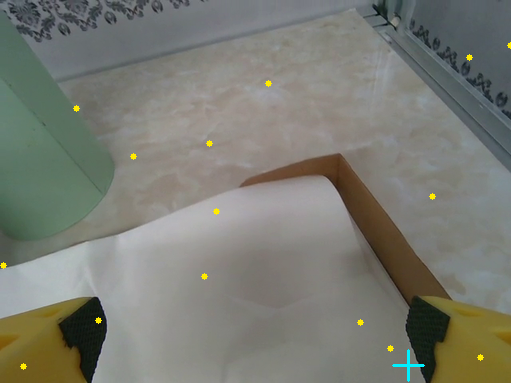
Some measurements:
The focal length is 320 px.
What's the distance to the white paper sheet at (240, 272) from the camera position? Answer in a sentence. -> The white paper sheet at (240, 272) sits 17.1cm from the camera.
